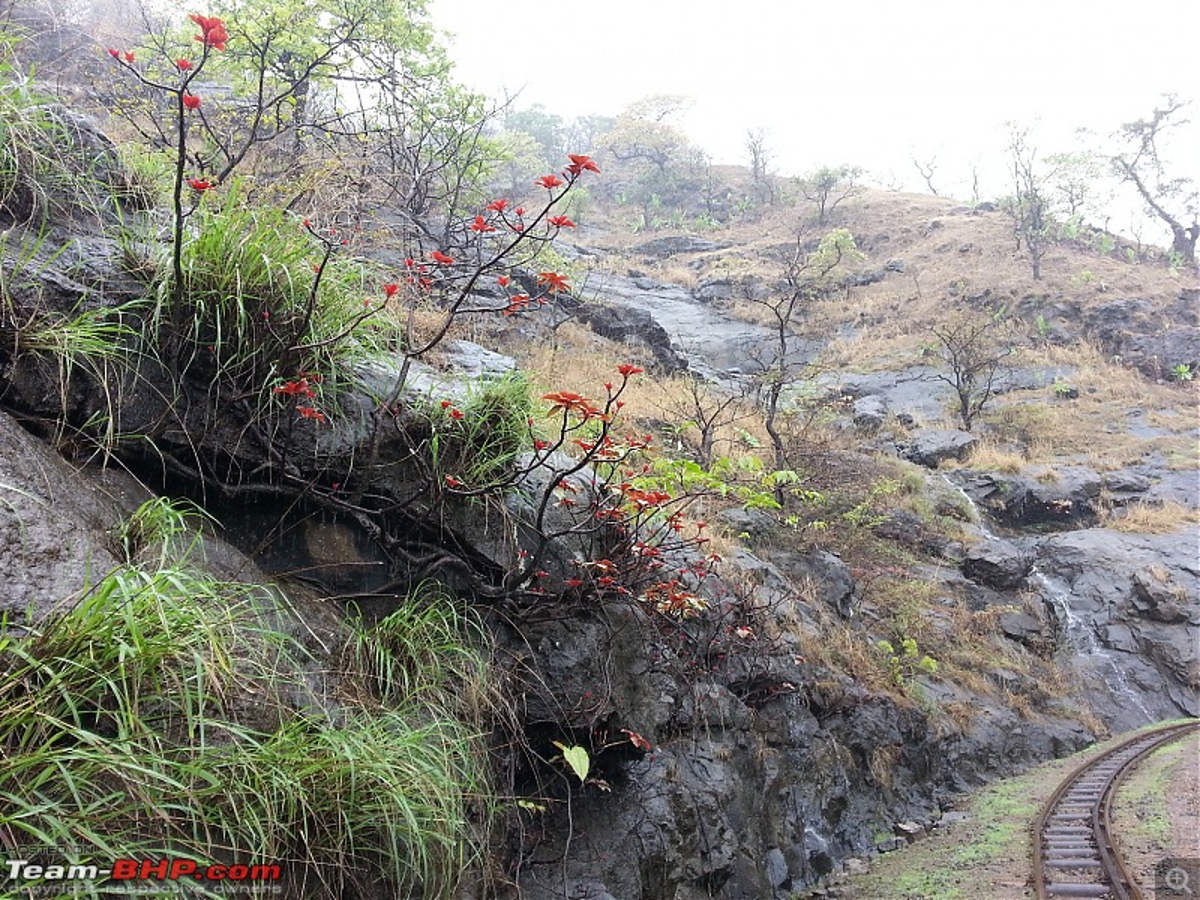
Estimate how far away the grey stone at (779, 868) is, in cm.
556.2
